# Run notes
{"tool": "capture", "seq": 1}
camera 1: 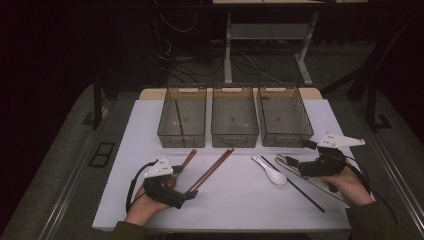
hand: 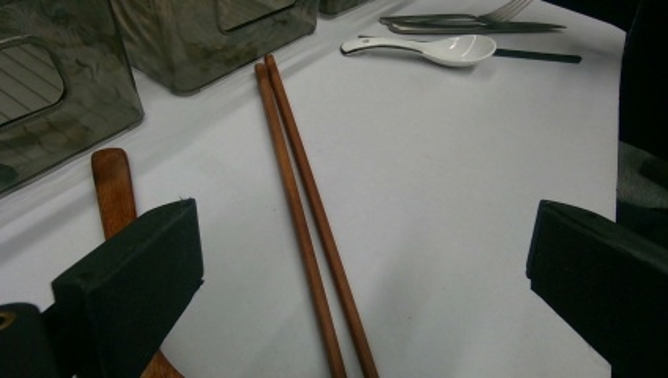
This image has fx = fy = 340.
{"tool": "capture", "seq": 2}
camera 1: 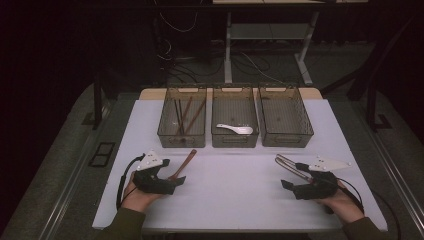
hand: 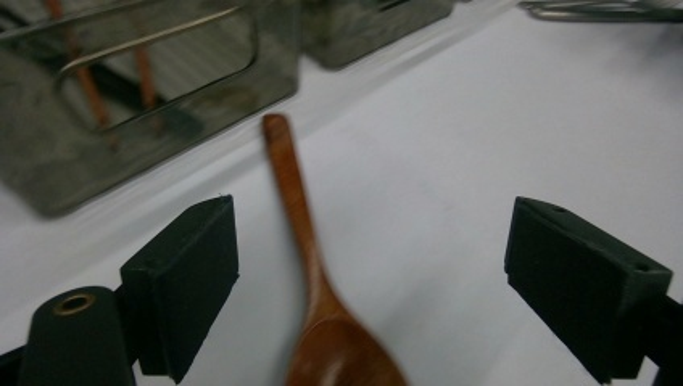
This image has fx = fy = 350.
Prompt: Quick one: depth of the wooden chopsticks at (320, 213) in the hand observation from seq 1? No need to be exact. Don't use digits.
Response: Seventeen centimetres

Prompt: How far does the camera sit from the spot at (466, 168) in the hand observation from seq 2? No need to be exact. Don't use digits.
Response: Nineteen centimetres

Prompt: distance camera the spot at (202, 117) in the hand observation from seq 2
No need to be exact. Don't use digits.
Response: Eighteen centimetres

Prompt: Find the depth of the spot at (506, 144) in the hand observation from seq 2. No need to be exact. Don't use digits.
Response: Twenty-one centimetres

